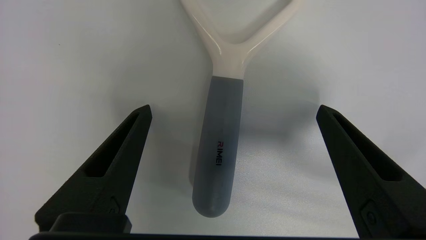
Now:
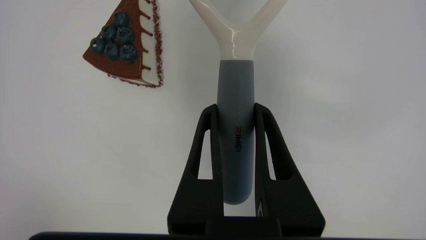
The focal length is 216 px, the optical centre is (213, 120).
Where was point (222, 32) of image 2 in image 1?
moved
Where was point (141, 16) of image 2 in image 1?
out of view
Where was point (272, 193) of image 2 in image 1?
on the gripper
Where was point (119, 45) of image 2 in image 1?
out of view
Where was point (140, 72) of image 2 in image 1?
out of view
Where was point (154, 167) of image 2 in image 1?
out of view
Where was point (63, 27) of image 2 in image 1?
out of view
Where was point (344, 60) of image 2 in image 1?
[63, 30]
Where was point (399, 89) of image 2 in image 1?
[145, 70]
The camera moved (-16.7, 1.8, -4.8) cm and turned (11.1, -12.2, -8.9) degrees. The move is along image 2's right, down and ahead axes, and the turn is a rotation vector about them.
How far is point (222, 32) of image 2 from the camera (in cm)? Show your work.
Match in image 1: it moved, so can't triangulate
Depth by eye ≈ 12.5 cm
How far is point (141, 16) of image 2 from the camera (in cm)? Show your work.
Match in image 1: out of view, so can't triangulate
Depth by eye ≈ 19.2 cm
